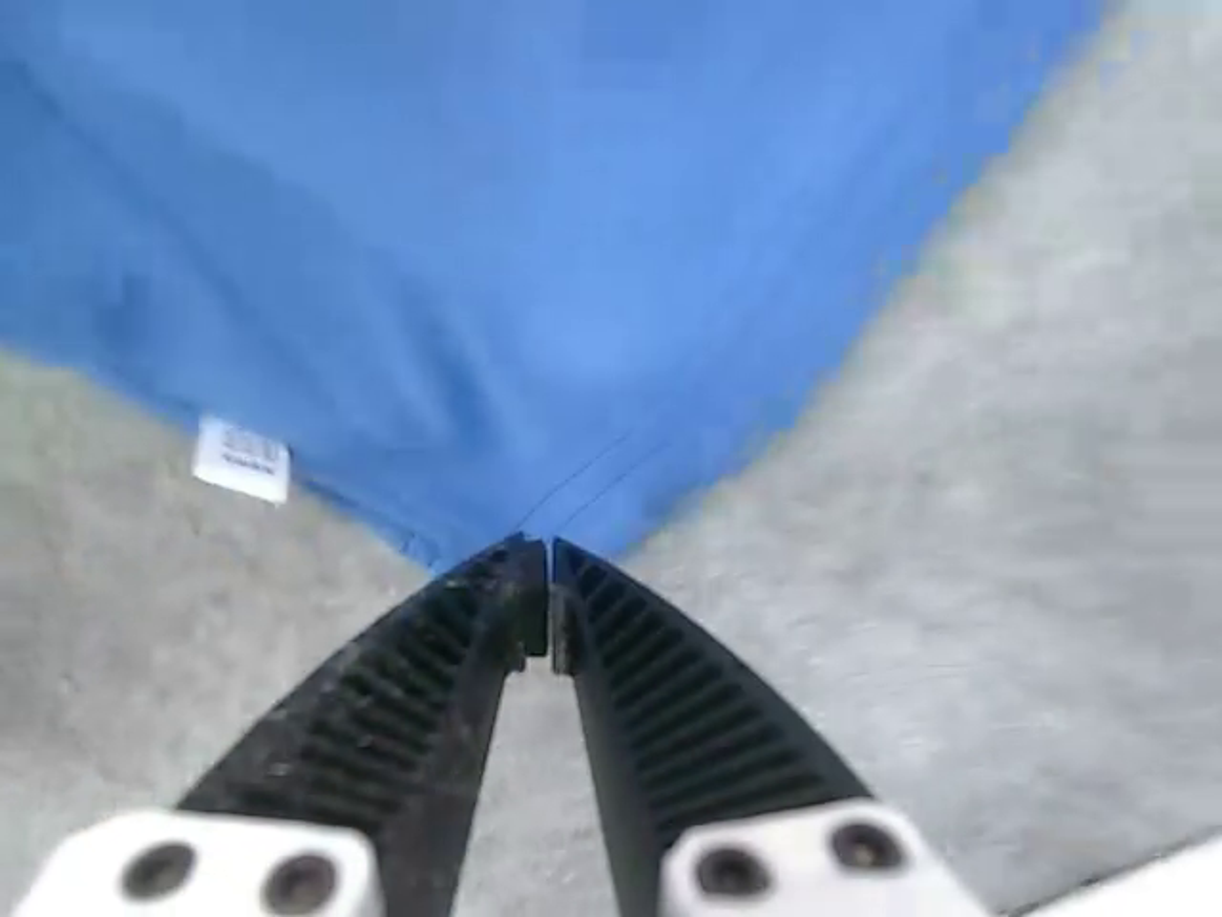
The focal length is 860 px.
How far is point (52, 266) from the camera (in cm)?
16.2
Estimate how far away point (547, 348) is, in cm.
16.0
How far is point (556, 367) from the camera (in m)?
0.161
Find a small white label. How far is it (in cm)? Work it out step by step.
Pixel: (241, 461)
Edge pixels: (195, 444), (289, 476)
Size in pixels = √((289 - 195)² + (476 - 444)²) = 99 px
Physical size ≈ 1.9 cm
Distance from the camera = focal length × physical size / size in pixels = 860 × 1.9 / 99 = 16.5 cm
